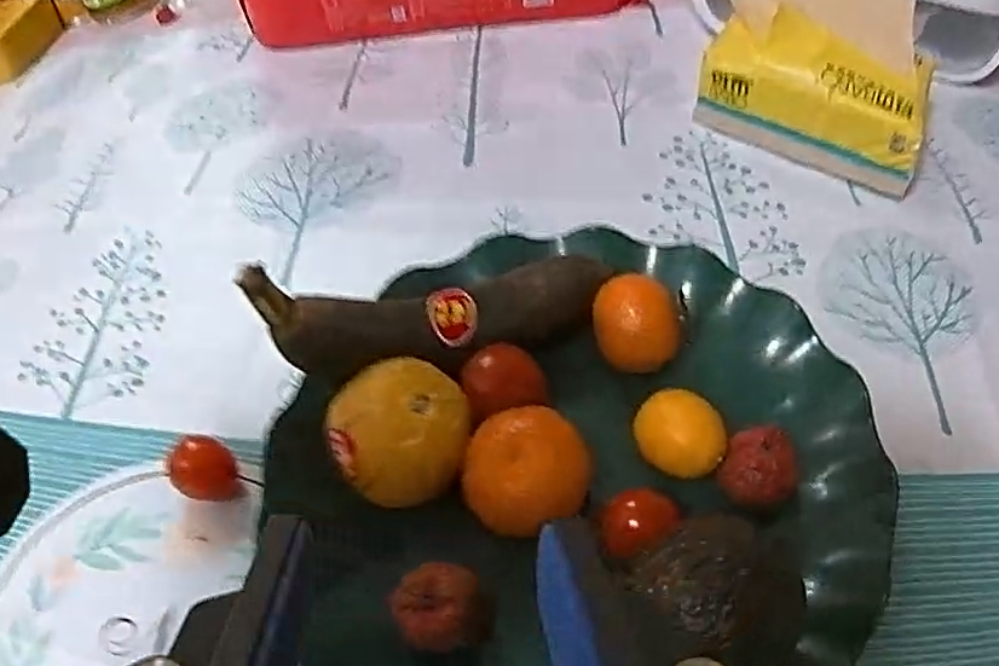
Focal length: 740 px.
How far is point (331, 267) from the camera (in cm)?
37.2
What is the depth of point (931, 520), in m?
0.245
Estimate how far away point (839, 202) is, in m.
0.357
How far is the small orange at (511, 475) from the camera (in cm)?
25.4
